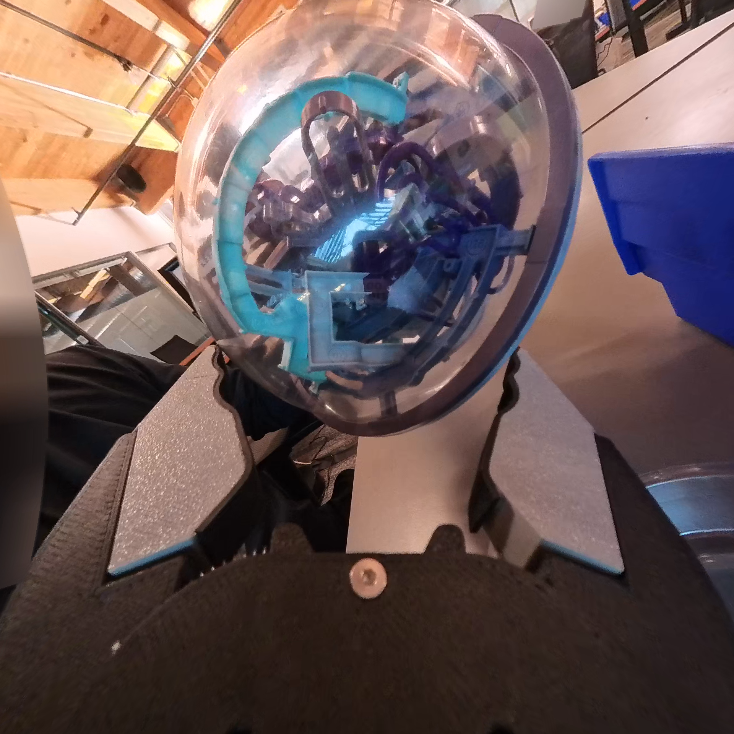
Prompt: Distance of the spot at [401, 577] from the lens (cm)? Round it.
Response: 5

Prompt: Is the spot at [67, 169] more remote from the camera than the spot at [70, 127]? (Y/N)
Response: Y

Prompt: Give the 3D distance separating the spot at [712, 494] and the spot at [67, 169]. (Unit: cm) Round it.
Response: 602

